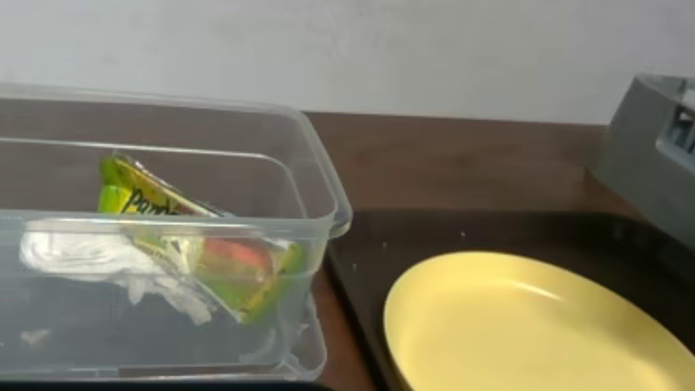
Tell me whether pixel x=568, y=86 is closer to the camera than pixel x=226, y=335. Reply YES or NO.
NO
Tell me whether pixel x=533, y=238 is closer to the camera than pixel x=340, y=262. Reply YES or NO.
NO
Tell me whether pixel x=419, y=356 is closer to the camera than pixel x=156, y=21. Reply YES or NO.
YES
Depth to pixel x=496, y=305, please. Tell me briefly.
Around 40.4 cm.
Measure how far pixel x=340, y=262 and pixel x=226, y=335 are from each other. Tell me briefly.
Looks like 13.1 cm.
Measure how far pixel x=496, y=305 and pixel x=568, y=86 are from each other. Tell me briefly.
Best guess: 41.7 cm.
